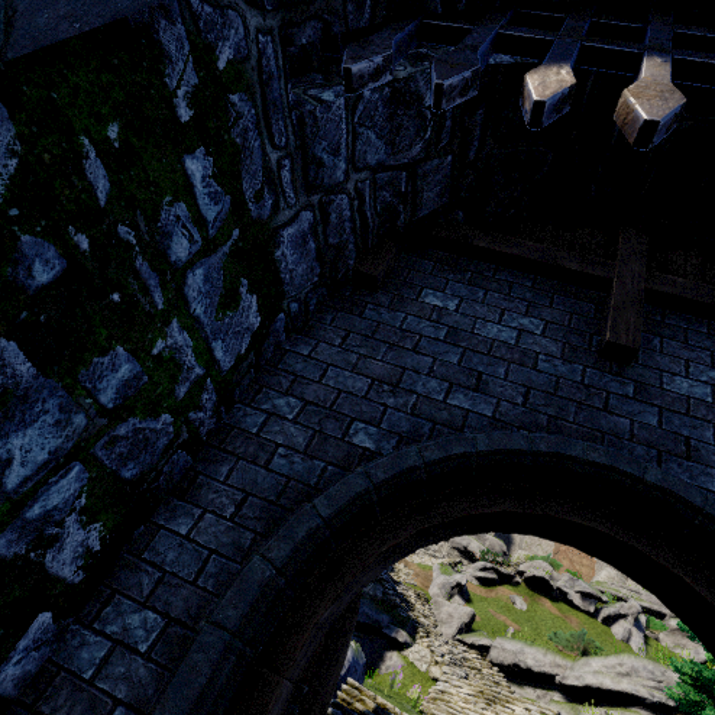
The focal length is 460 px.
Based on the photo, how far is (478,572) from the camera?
2934 centimetres

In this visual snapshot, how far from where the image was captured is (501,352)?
359cm

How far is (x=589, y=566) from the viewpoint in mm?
39747

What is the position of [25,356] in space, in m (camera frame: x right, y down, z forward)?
(-1.25, -0.01, 1.89)

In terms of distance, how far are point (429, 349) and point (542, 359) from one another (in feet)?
2.91

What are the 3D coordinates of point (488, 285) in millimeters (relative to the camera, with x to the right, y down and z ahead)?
(1195, -652, 4072)

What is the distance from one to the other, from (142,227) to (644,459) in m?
3.25

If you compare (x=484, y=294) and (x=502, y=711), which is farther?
(x=502, y=711)

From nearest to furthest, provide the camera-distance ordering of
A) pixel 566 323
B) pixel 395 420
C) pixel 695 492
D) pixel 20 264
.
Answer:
pixel 20 264 → pixel 695 492 → pixel 395 420 → pixel 566 323

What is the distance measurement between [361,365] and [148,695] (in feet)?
7.31

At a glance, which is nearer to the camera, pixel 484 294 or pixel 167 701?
pixel 167 701

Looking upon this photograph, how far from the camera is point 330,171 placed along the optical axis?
10.7 ft

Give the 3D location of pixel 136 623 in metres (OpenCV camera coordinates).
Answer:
(-1.14, 1.39, 2.58)

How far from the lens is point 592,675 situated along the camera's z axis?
55.8ft

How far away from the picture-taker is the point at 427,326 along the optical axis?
150 inches

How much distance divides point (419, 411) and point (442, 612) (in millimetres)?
23936

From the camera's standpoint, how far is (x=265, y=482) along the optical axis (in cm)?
303

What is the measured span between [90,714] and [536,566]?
108 feet

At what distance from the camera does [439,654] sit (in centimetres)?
1862

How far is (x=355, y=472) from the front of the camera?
2751 millimetres

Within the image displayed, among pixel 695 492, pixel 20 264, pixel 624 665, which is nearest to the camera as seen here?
pixel 20 264

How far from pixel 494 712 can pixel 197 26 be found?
19.0m

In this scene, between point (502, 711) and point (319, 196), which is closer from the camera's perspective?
point (319, 196)
